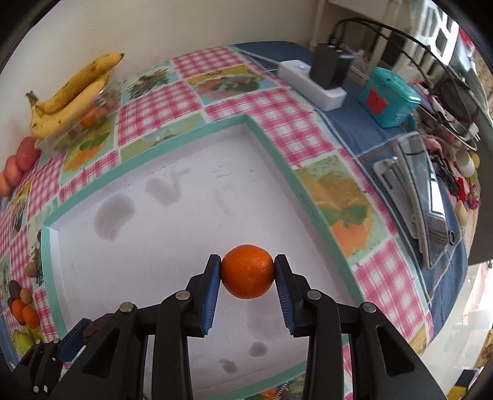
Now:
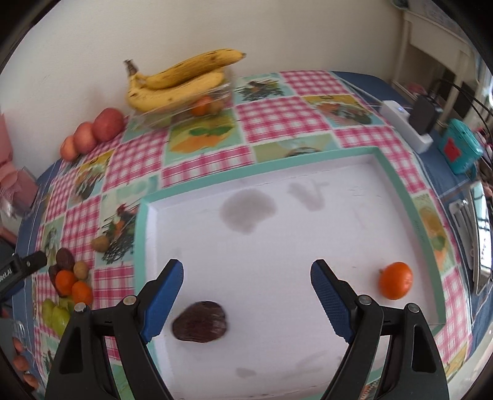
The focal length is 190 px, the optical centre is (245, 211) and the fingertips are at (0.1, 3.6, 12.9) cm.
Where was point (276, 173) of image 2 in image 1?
[134, 173]
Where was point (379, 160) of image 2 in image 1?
[251, 129]
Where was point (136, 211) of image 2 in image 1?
[42, 236]
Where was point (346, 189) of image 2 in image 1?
[209, 172]
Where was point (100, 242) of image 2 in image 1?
[29, 269]
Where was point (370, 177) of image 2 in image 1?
[243, 151]
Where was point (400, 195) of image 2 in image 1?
[278, 165]
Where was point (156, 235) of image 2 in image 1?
[59, 253]
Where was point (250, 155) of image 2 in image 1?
[117, 159]
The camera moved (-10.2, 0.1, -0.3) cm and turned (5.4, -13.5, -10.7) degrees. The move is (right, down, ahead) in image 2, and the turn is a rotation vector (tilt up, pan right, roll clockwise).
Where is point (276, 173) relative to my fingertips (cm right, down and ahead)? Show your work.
In image 1: (134, 173)
Lens distortion: too large to triangulate
Depth by eye ~ 20.2 cm
Right of the camera = (x - centre x) * depth / focal length = (276 - 245) * 20.2 / 190 = 3.3 cm
Down from the camera = (y - centre y) * depth / focal length = (173 - 211) * 20.2 / 190 = -4.0 cm
From the fingertips = (right, down, depth) - fingertips = (3.3, -4.0, 20.2) - (0.1, 3.6, 12.9) = (3.2, -7.6, 7.3) cm
Between the fingers? no
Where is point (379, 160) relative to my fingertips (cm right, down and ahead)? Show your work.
In image 1: (251, 129)
Lens distortion: too large to triangulate
Depth by eye ~ 18.7 cm
Right of the camera ~ 16.6 cm
Down from the camera ~ -6.3 cm
From the fingertips = (right, down, depth) - fingertips = (16.6, -6.3, 18.7) - (0.1, 3.6, 12.9) = (16.5, -9.9, 5.8) cm
Between the fingers? no
